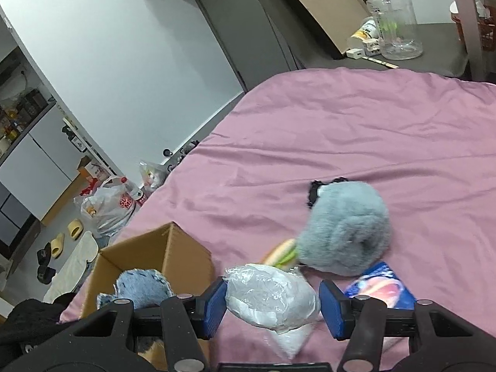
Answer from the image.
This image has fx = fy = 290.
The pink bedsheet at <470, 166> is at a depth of 11.8 inches.
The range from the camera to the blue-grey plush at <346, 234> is 9.5 inches.
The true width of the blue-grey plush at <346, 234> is 3.3 inches.
